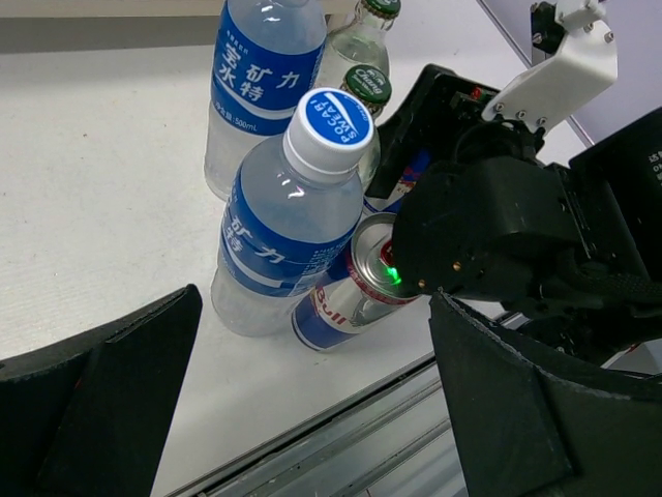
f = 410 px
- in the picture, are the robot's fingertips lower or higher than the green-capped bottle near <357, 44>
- Lower
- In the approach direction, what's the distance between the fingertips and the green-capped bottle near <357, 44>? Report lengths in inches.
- 7.8 inches
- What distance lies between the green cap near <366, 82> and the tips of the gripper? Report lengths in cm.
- 13.1 centimetres
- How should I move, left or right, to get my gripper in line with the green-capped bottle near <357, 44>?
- Right
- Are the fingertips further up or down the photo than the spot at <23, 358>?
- Up
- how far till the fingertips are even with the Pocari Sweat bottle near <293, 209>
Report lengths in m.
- 0.041 metres
